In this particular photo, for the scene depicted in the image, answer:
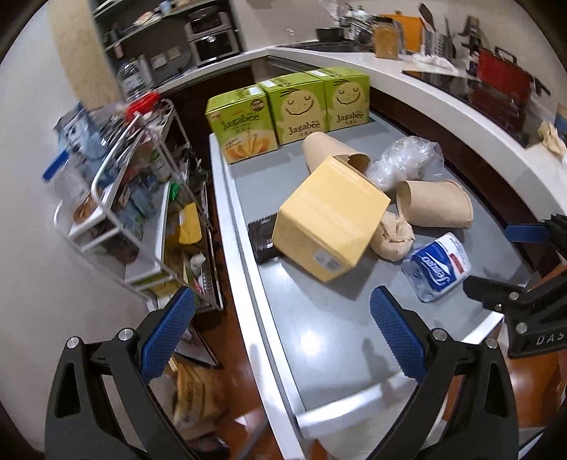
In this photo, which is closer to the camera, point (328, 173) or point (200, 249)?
point (328, 173)

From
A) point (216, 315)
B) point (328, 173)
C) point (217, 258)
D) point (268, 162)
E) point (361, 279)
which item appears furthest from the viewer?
point (217, 258)

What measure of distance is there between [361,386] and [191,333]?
800mm

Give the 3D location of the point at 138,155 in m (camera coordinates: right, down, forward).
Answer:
(-0.524, -0.278, 0.637)

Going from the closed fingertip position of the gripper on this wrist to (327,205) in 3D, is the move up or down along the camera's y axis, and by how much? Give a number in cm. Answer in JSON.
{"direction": "up", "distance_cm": 5.5}

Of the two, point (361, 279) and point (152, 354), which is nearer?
point (152, 354)

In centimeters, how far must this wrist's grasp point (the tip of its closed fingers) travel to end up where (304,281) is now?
10.7

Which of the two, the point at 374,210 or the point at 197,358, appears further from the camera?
the point at 197,358

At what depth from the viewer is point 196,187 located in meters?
1.235

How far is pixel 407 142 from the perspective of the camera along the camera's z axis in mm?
229

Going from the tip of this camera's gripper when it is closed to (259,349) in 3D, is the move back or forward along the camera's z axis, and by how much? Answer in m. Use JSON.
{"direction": "forward", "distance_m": 0.050}

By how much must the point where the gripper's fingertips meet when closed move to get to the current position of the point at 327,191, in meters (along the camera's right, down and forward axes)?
(0.040, -0.069, 0.049)

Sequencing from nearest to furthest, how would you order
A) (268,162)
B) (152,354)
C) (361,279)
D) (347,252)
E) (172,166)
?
(152,354) → (347,252) → (361,279) → (268,162) → (172,166)

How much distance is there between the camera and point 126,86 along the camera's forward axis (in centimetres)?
78.3

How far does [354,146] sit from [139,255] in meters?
0.688

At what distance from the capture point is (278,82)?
1.090ft

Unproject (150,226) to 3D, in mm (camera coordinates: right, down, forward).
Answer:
(-464, -16, 674)

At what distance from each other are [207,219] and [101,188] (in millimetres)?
739

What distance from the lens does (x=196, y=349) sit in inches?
27.29

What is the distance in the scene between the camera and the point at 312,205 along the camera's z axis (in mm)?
171

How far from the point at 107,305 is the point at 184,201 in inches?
22.59

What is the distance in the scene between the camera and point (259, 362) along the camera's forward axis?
17.2 cm

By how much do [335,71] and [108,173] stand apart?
57.5 centimetres

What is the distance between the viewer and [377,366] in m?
0.163

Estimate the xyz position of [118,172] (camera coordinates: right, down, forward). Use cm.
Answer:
(-43.5, -15.6, 45.0)

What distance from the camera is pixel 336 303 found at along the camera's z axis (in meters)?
0.211

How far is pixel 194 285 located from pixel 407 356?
81.7cm
